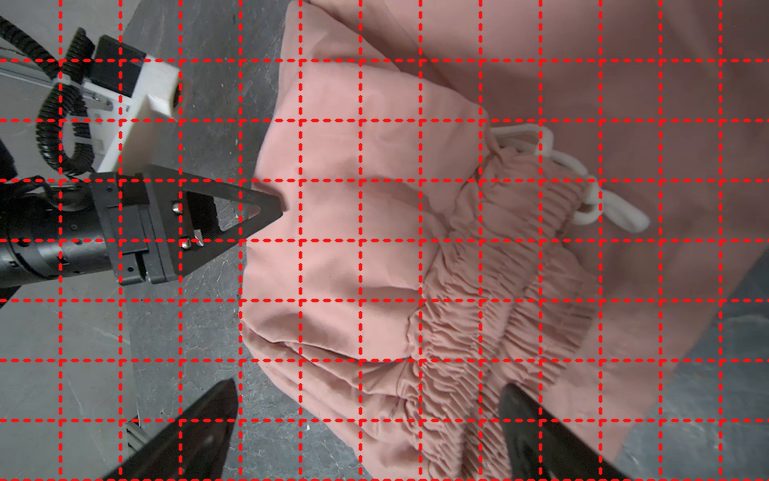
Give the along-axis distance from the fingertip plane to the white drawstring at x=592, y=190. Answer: 5.6cm
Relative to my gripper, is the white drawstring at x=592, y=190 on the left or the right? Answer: Right
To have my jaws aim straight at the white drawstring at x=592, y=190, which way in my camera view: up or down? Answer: Up
